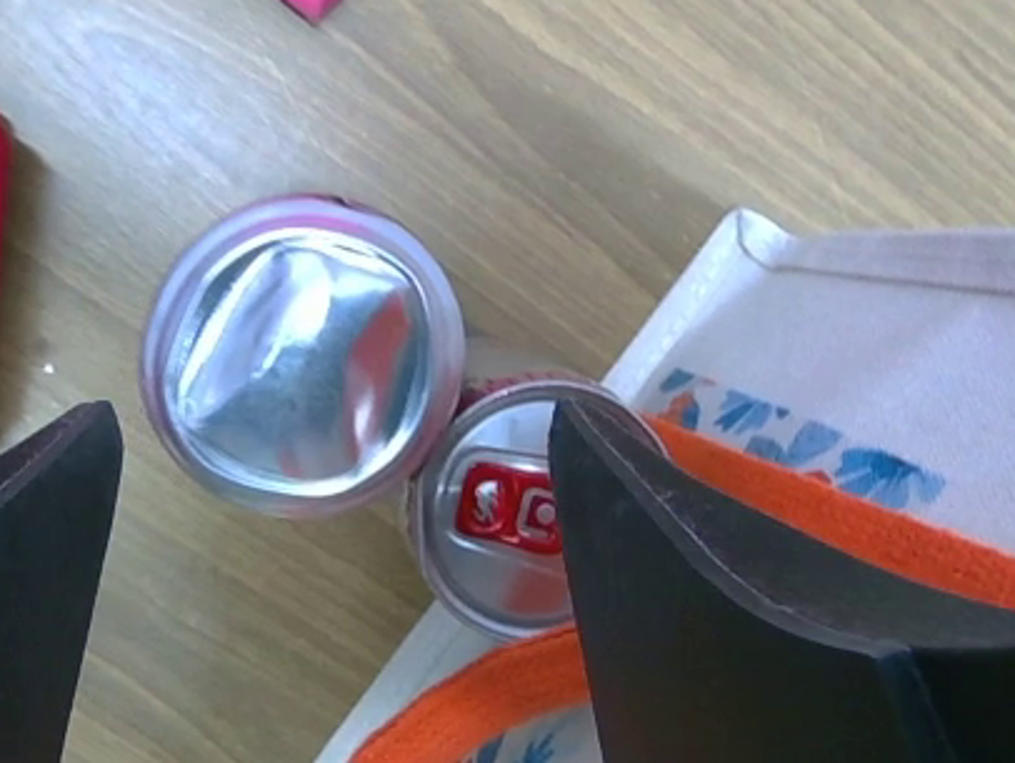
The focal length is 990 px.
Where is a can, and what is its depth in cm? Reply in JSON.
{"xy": [303, 331], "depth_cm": 16.3}
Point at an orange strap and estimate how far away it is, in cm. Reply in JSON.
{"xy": [521, 681], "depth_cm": 18.2}
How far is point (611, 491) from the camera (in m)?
0.11
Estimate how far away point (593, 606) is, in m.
0.12
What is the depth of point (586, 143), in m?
0.32
